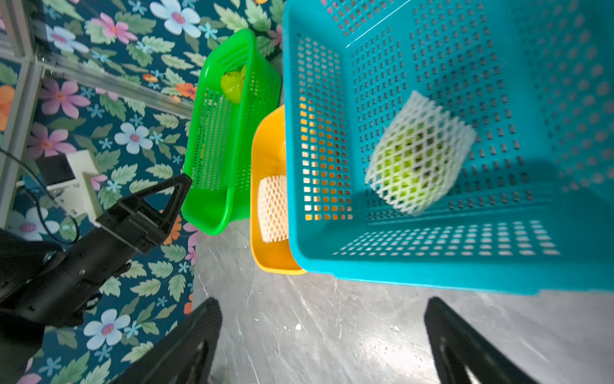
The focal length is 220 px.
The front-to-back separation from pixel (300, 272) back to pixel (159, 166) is 0.422 m.
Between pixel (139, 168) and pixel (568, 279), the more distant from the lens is pixel (139, 168).
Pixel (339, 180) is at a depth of 0.301 m.
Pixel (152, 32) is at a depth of 0.484 m.
